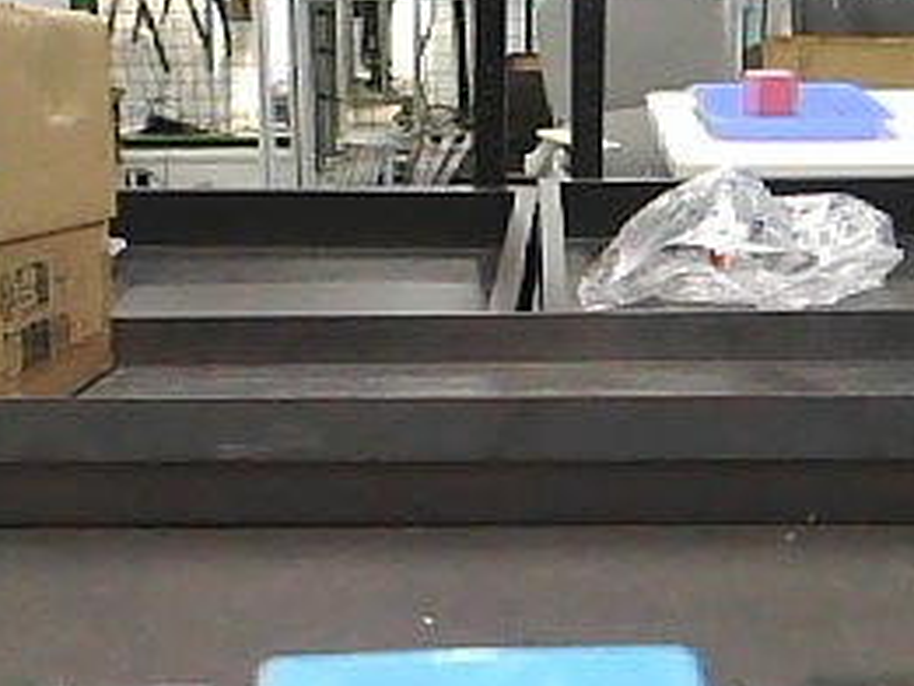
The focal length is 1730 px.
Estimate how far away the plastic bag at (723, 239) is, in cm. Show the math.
Actual size ≈ 26.0 cm
Edges: (614, 239), (894, 239)
Size in pixels = 894 - 614 = 280 px
Distance = focal length × actual size / size in pixels = 1730 × 26.0 / 280 = 160.6 cm
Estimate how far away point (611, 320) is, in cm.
113.9
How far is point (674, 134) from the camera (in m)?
2.16
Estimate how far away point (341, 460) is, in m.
0.93
